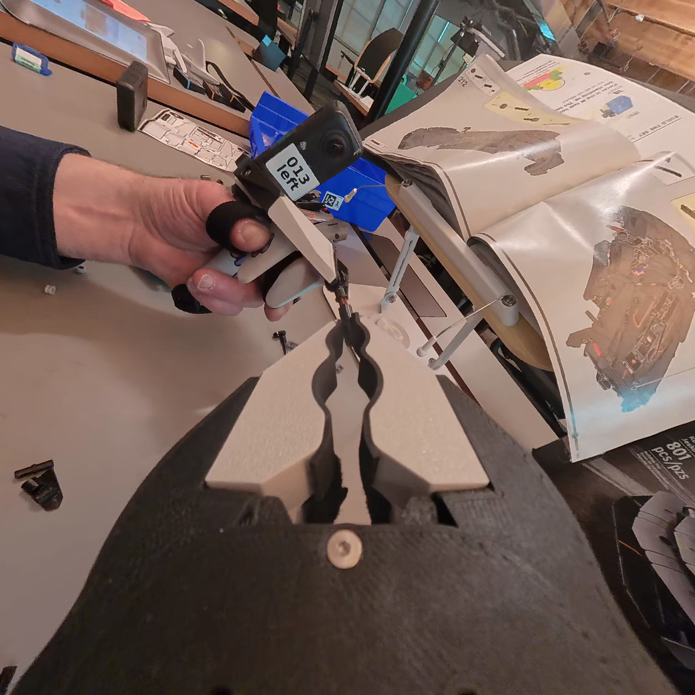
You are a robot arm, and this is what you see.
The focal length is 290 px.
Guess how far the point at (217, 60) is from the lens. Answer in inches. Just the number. 32.6
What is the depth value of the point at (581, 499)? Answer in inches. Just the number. 13.9
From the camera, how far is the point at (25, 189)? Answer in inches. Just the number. 7.3
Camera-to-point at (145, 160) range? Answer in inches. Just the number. 16.7
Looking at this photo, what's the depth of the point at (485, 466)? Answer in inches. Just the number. 2.7
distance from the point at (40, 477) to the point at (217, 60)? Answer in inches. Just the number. 44.1
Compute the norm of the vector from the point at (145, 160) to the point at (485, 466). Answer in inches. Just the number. 22.4
